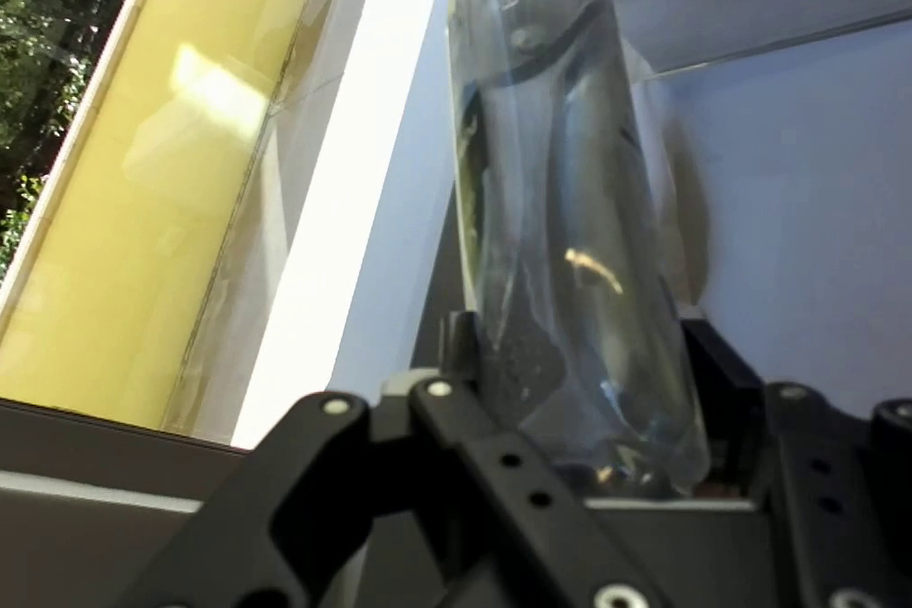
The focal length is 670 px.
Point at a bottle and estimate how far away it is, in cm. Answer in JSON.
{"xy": [586, 382], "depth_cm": 14.7}
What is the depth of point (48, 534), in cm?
32.4
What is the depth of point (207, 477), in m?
0.464
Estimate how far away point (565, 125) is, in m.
0.170
